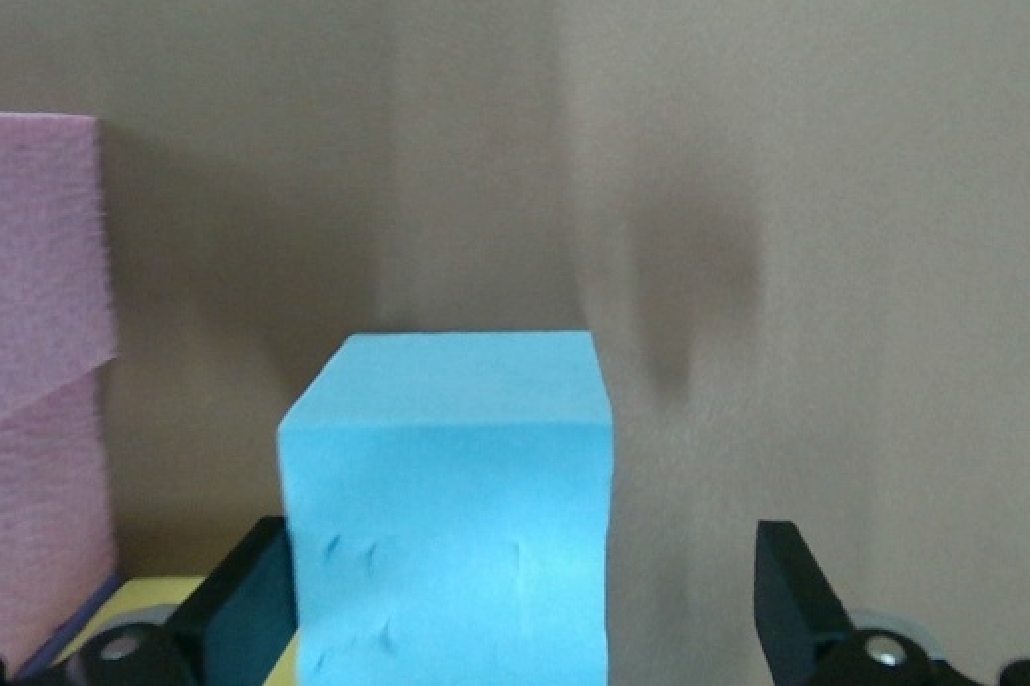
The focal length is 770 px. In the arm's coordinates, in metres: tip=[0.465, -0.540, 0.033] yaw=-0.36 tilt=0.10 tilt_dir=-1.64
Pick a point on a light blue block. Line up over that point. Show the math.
Light blue block: pixel (448, 458)
Where the gripper would land: (528, 564)
Error right in the image ≈ -0.012 m
Error up in the image ≈ 0.036 m
Image right, in the arm's axes = (cos(yaw), sin(yaw)) = (cos(-0.36), sin(-0.36)) = (0.936, -0.352)
Image up, in the arm's axes = (-sin(yaw), cos(yaw)) = (0.352, 0.936)
Move = error right × image right + error up × image up = -0.012 × (0.936, -0.352) + 0.036 × (0.352, 0.936) = (0.001, 0.038) m
Goal = tip + move = (0.465, -0.540) + (0.001, 0.038) = (0.466, -0.502) m
Distance to move = √(0.001² + 0.038²) = 0.038 m
Lined up before moving (within 0.02 m)? 0.038 ≥ 0.02, so no
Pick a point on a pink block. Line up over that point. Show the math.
Pink block: pixel (24, 547)
Where the gripper would land: (528, 564)
Error right in the image ≈ -0.112 m
Error up in the image ≈ 0.004 m
Image right, in the arm's axes = (cos(yaw), sin(yaw)) = (cos(-0.36), sin(-0.36)) = (0.936, -0.352)
Image up, in the arm's axes = (-sin(yaw), cos(yaw)) = (0.352, 0.936)
Move = error right × image right + error up × image up = -0.112 × (0.936, -0.352) + 0.004 × (0.352, 0.936) = (-0.103, 0.043) m
Goal = tip + move = (0.465, -0.540) + (-0.103, 0.043) = (0.362, -0.497) m
Distance to move = √((-0.103)² + 0.043²) = 0.112 m
Lined up before moving (within 0.02 m)? 0.112 ≥ 0.02, so no
